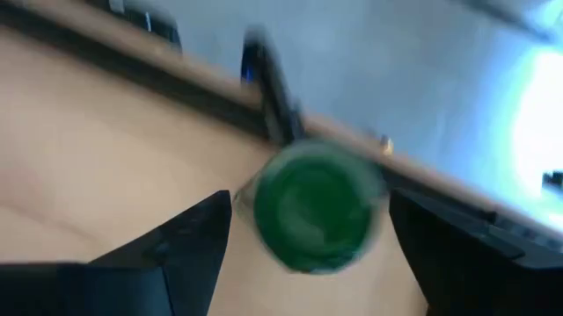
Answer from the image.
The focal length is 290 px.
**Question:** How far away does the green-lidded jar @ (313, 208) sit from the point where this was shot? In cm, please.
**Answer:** 9.6

